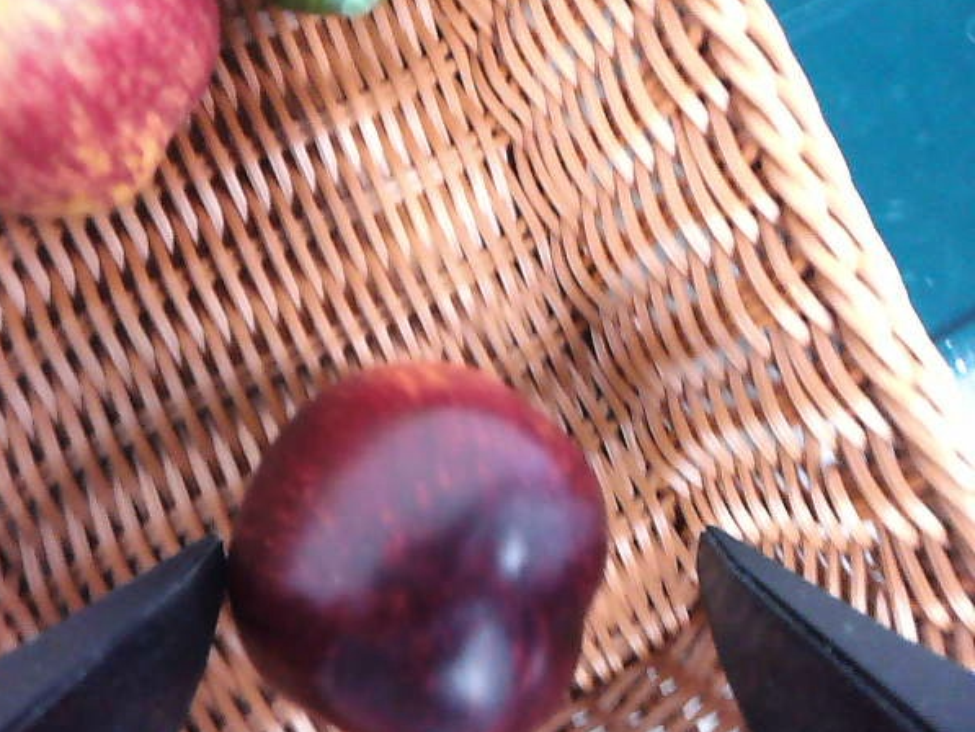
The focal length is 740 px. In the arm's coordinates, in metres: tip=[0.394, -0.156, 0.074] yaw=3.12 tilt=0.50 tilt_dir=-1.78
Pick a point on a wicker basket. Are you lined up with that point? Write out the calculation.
Wicker basket: at (577, 188)
Where the gripper would land: (470, 551)
Gap right in the image: about 0.025 m
Gap up in the image: about 0.072 m
Image right, in the arm's axes = (cos(yaw), sin(yaw)) = (cos(3.12), sin(3.12)) = (-1.000, 0.022)
Image up, in the arm's axes = (-sin(yaw), cos(yaw)) = (-0.022, -1.000)
Move = gap right * image right + gap up * image up = 0.025 * (-1.000, 0.022) + 0.072 * (-0.022, -1.000) = (-0.027, -0.071) m
Target = tip + move = (0.394, -0.156) + (-0.027, -0.071) = (0.367, -0.227) m
Length of the move = sqrt((-0.027)^2 + (-0.071)^2) = 0.076 m
Lined up (within 0.02 m)? 0.076 >= 0.02, so no
